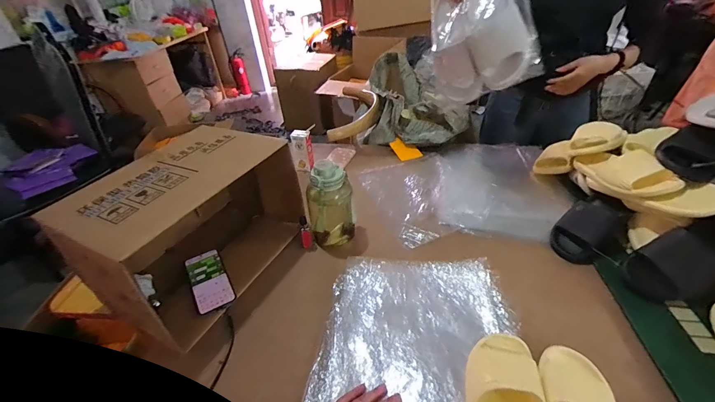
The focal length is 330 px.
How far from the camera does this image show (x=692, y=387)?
535mm

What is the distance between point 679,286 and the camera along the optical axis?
2.147 feet

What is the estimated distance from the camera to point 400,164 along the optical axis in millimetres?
1135

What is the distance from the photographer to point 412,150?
1.206 meters

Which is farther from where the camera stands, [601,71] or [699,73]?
[699,73]

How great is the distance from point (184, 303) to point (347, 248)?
378 millimetres

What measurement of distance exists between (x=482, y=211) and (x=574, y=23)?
0.739 metres

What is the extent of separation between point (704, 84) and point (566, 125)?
460mm

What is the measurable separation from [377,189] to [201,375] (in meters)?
0.652

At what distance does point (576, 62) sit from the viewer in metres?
0.999

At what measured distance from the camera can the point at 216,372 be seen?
595mm

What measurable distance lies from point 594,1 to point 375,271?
1.096m

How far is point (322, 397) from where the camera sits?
548 millimetres

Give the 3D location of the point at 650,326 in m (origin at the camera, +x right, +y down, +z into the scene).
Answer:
(0.553, 0.237, 0.621)

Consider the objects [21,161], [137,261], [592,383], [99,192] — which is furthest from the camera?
[21,161]

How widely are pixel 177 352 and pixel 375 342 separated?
36.4 cm

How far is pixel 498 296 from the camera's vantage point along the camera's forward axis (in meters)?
0.677

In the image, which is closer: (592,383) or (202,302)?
(592,383)

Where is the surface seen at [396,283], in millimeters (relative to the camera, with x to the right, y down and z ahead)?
(84, 178, 707)

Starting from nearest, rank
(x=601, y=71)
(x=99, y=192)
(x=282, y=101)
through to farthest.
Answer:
(x=99, y=192), (x=601, y=71), (x=282, y=101)

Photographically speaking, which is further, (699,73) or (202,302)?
(699,73)

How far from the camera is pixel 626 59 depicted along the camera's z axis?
1.029 m

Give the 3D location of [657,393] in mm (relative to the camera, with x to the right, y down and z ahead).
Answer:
(481, 308, 528)
